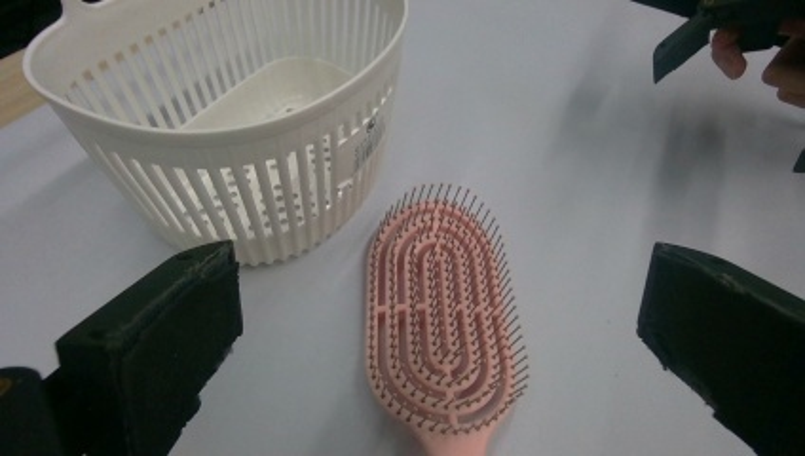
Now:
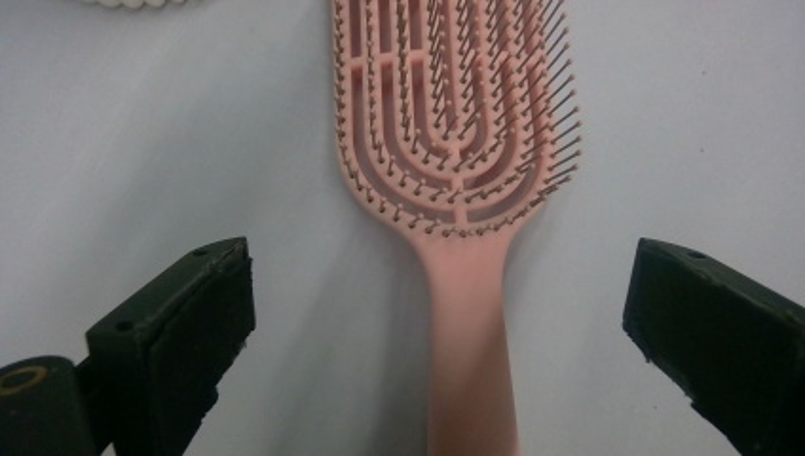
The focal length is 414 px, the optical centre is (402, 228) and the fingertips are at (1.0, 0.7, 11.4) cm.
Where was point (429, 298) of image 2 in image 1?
out of view
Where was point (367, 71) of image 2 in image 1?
[389, 315]
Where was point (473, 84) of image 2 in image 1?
[458, 328]
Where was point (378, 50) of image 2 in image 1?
[396, 302]
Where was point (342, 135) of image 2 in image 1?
[370, 357]
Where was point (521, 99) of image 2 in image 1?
[489, 338]
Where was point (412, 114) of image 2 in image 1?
[419, 345]
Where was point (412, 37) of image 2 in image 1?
[419, 295]
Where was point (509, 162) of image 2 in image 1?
[484, 381]
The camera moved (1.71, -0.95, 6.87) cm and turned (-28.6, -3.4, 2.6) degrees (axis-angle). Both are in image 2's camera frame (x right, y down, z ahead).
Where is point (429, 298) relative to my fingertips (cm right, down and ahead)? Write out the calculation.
Same point in image 1: out of view, so can't triangulate
Estimated depth ≈ 11.7 cm
Right of the camera = (x − centre x) × depth / focal length = (429 − 402) × 11.7 / 414 = 0.8 cm
Down from the camera = (y − centre y) × depth / focal length = (298 − 228) × 11.7 / 414 = 2.0 cm
Offset = (right, down, depth) − fingertips = (0.8, 2.0, 11.7) − (1.0, 0.7, 11.4) = (-0.2, 1.3, 0.3) cm
Would the fingertips close on that exact spot? maybe
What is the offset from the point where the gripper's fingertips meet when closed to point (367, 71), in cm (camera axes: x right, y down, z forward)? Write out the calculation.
Same point in image 1: (389, 315)
Lens distortion: small
With the camera's turn undone = (389, 315) rotated by (28.6, 3.4, -2.6) degrees = (413, 103)
Parallax in x = 413 − 367 = 46 px
Pixels from centre = 413 − 402 = 11 px
Depth = (focal length × move right − pixels from centre × move ahead) / parallax = (414 × 1.71 − 11 × 6.87) / 46 = (707.94 − 75.57) / 46 = 632.37 / 46 = 13.7 cm
Right of the camera = (x − centre x) × depth / focal length = (367 − 402) × 13.7 / 414 = -1.2 cm
Down from the camera = (y − centre y) × depth / focal length = (71 − 228) × 13.7 / 414 = -5.2 cm
Offset = (right, down, depth) − fingertips = (-1.2, -5.2, 13.7) − (1.0, 0.7, 11.4) = (-2.2, -5.9, 2.3) cm
Would the fingertips close on that exact spot? no
